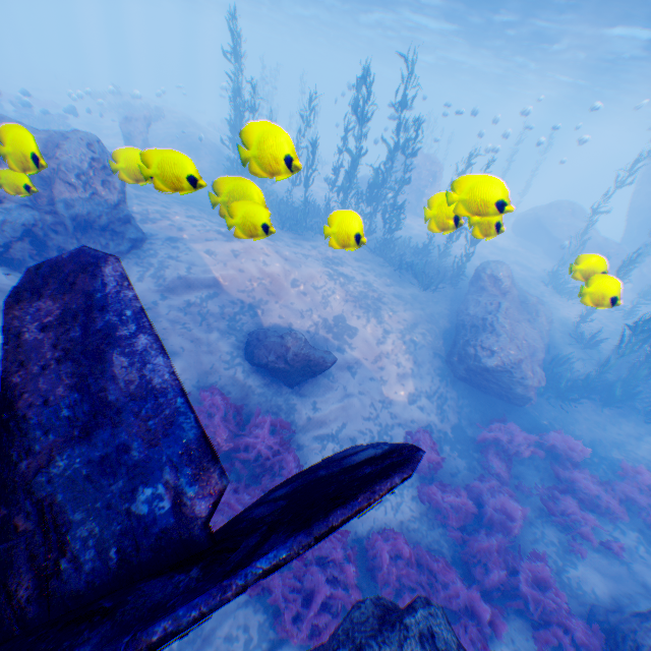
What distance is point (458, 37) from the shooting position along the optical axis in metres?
27.4

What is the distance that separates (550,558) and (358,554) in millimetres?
5051

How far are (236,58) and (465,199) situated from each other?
57.2ft

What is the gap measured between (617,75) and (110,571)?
40.2 m

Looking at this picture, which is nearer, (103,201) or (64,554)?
(64,554)

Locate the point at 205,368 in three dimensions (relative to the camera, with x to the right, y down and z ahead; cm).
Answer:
(-332, 120, 903)

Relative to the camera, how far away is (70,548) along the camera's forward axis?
2.06 m

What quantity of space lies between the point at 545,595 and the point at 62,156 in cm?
1567

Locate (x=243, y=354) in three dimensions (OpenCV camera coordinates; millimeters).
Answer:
(-2465, 873, 9797)

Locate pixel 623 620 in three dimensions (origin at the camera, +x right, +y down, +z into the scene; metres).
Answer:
(5.74, 5.70, 6.28)

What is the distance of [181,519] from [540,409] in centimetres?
1362

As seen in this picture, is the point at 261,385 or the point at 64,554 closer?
the point at 64,554

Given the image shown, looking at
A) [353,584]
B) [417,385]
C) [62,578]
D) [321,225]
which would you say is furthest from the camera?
[321,225]

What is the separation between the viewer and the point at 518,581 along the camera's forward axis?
7.32 metres

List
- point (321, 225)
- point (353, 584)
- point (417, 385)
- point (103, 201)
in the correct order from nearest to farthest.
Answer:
point (353, 584) → point (103, 201) → point (417, 385) → point (321, 225)

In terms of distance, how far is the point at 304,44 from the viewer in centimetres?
5512

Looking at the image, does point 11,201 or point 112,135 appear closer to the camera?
point 11,201

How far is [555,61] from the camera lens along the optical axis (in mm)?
26578

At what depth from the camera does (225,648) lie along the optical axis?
568 cm

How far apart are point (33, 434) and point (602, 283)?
244 inches

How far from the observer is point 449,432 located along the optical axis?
11.0m

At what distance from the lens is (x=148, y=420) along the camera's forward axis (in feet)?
7.45

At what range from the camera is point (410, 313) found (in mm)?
13312
